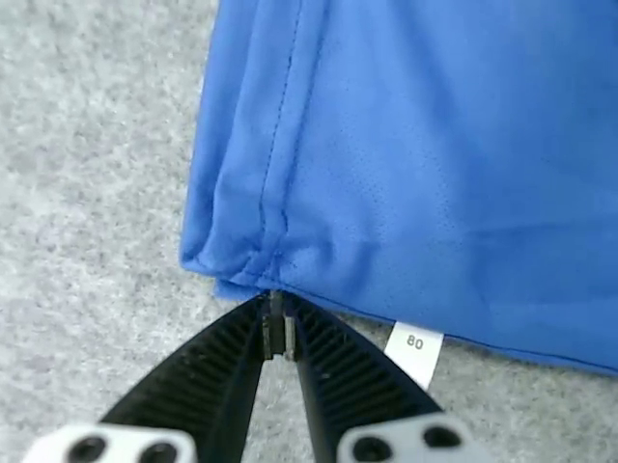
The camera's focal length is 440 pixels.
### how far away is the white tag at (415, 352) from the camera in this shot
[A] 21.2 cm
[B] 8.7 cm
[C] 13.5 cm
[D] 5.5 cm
[C] 13.5 cm

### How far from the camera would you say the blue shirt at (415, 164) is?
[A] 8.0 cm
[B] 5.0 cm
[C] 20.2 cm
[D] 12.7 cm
[D] 12.7 cm

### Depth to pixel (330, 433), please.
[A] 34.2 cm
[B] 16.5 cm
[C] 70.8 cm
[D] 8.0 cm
[D] 8.0 cm

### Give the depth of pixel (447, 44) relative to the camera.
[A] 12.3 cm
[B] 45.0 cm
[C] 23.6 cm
[A] 12.3 cm

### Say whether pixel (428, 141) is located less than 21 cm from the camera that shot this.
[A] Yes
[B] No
[A] Yes

